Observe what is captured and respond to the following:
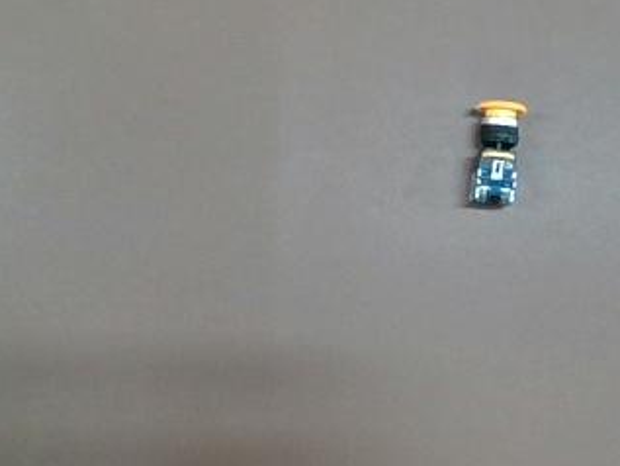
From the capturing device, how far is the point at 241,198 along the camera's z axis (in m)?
0.622

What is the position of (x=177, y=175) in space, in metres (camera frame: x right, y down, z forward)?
(-0.106, -0.045, 0.627)

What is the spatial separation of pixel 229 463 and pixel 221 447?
0.015 metres

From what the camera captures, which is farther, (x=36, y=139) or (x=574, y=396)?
(x=36, y=139)

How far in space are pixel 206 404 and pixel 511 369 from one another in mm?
252

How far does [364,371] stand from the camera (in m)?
0.611

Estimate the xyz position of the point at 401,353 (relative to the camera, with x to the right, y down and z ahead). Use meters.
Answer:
(0.075, 0.099, 0.609)

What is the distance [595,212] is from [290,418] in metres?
0.298

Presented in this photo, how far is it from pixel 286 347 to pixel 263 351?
0.020 metres

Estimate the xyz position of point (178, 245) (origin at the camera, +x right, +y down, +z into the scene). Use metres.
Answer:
(-0.106, 0.012, 0.626)

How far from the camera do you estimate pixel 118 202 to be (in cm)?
63.1

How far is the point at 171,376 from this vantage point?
0.624 m

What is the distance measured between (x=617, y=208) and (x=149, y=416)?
41.7 cm

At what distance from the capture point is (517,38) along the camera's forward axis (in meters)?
0.607

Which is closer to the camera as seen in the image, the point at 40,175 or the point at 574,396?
the point at 574,396

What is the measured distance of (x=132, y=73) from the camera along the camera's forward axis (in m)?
0.632

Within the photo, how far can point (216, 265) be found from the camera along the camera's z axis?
0.623 m

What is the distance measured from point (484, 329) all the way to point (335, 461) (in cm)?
16.3

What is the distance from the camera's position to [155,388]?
2.050 ft

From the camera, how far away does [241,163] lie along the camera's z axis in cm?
62.3
